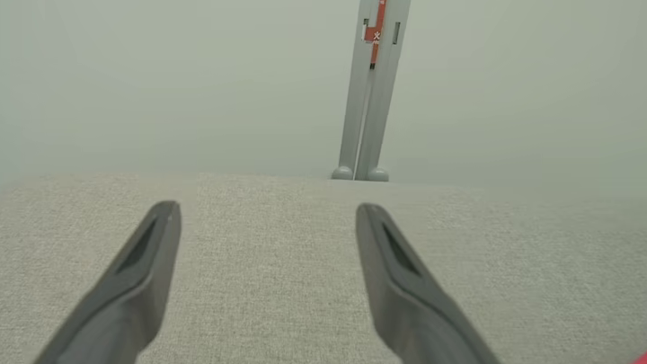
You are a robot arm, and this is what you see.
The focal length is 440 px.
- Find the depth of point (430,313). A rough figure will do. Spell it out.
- eight centimetres
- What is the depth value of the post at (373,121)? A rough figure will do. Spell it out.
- eighty-two centimetres
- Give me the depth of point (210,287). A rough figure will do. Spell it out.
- thirty-one centimetres
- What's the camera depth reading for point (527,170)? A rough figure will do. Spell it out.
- ninety-one centimetres
